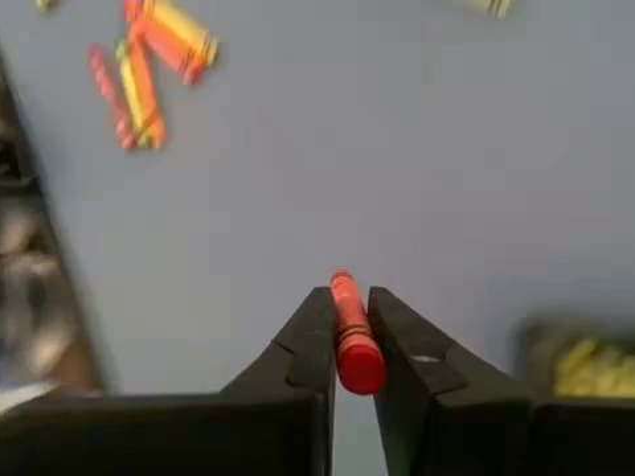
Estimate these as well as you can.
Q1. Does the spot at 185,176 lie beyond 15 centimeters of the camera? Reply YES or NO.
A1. YES

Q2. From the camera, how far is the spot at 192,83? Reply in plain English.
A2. The camera's distance to the spot at 192,83 comes out to 32.4 centimeters.

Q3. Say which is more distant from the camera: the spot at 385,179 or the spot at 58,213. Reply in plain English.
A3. Of the spot at 385,179 and the spot at 58,213, the one with the larger depth is the spot at 58,213.

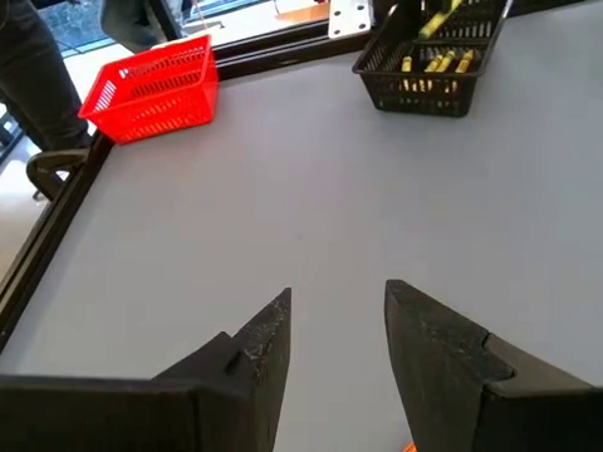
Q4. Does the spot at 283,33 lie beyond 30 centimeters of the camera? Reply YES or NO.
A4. YES

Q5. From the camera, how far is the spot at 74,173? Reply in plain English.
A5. The camera's distance to the spot at 74,173 comes out to 44.4 centimeters.

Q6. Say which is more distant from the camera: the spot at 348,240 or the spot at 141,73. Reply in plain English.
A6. Of the spot at 348,240 and the spot at 141,73, the one with the larger depth is the spot at 141,73.

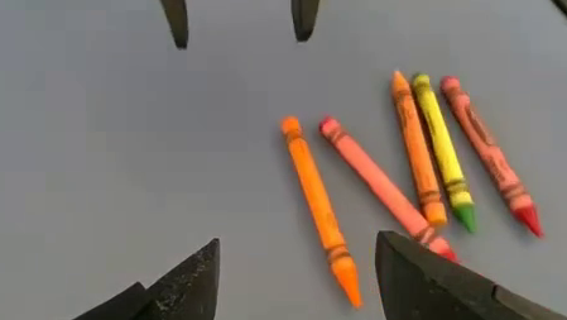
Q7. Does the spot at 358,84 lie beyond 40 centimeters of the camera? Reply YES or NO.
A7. NO

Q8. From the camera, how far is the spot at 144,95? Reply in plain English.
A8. The camera's distance to the spot at 144,95 comes out to 21.3 centimeters.

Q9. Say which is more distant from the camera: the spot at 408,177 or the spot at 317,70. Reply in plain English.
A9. Of the spot at 408,177 and the spot at 317,70, the one with the larger depth is the spot at 317,70.

